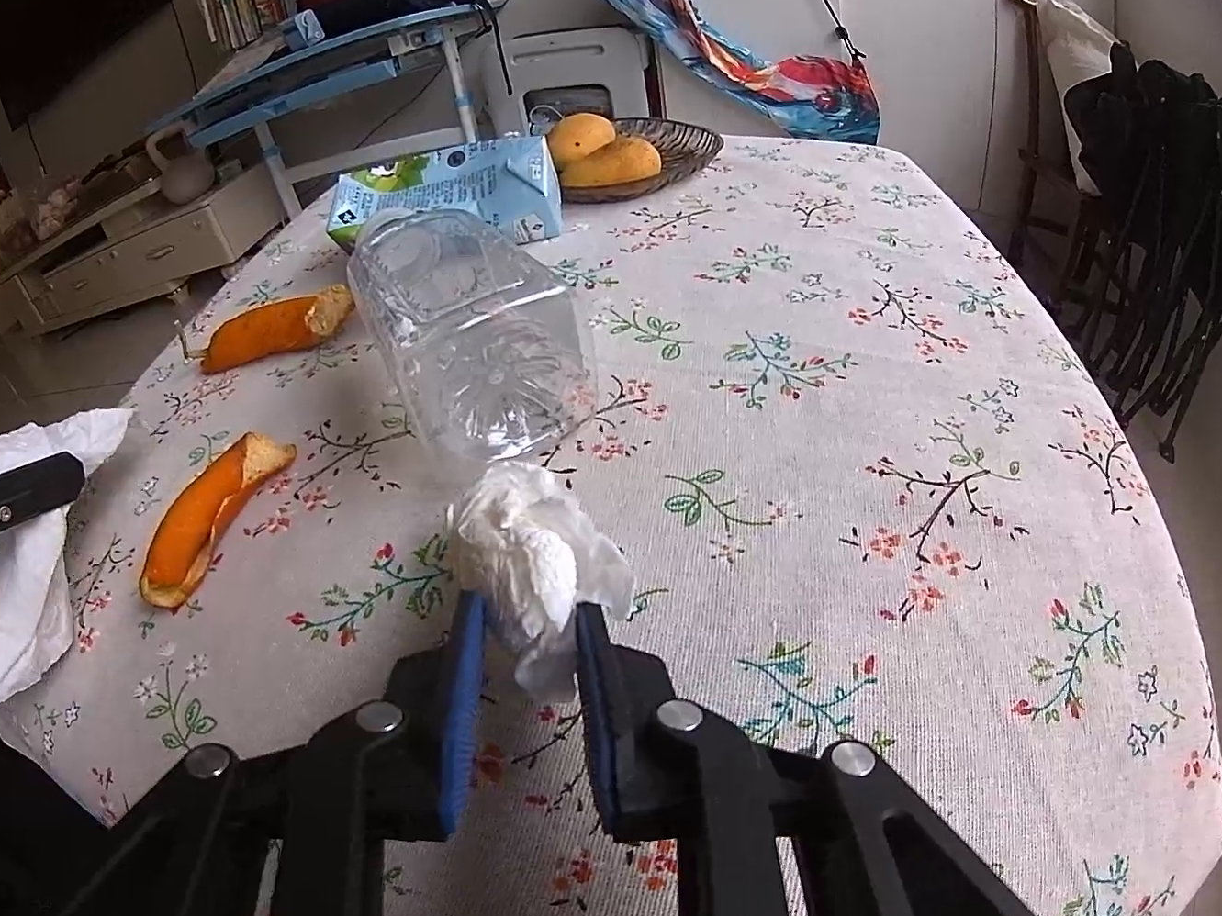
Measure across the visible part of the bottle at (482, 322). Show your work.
True span ~ 5.3 cm
Edge pixels: (388, 363), (566, 287)
Span in the image = sqrt((566 - 388)**2 + (363 - 287)**2) = 194 px
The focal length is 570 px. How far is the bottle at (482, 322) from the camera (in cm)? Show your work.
Depth = focal length * true span / span in the image = 570 * 5.3 / 194 = 15.6 cm
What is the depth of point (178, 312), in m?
1.470
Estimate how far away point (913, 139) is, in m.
0.870
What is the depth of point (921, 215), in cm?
25.0
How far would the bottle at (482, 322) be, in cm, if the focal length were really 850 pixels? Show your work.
Depth = focal length * true span / span in the image = 850 * 5.3 / 194 = 23.2 cm
